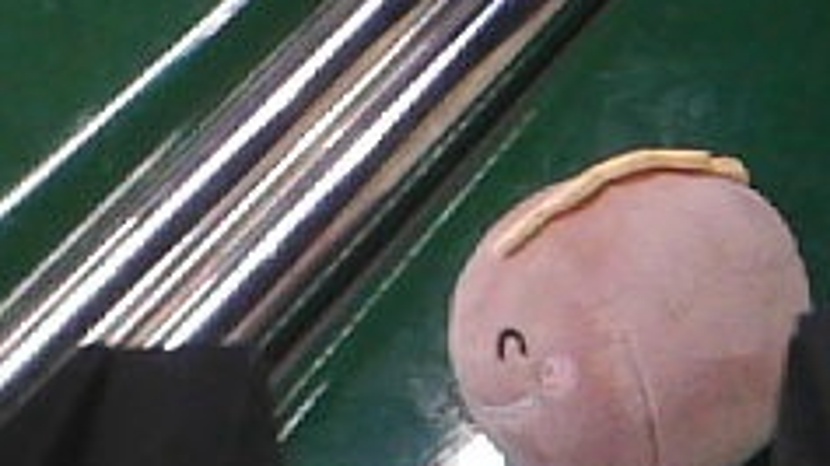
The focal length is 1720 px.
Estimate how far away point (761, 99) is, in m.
0.523
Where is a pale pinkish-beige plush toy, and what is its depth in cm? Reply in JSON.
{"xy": [628, 306], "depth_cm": 40.8}
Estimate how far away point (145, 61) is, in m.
0.586
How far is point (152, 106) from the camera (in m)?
0.574
